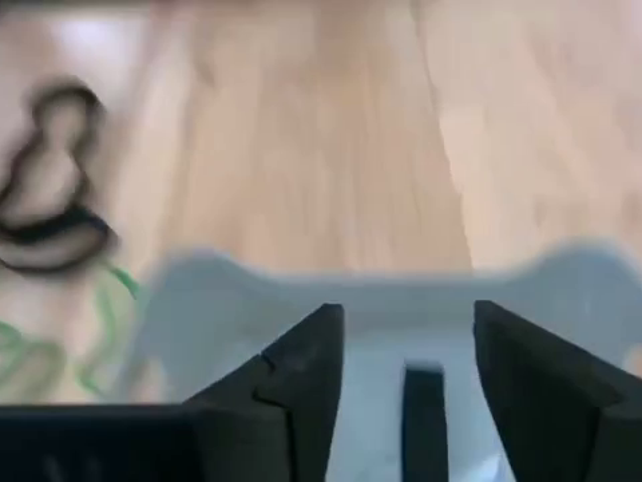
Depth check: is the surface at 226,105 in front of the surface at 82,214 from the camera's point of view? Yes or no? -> No
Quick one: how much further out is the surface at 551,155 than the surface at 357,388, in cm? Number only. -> 7.2
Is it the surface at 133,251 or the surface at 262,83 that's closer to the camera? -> surface at 133,251
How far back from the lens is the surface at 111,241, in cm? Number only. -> 28.5
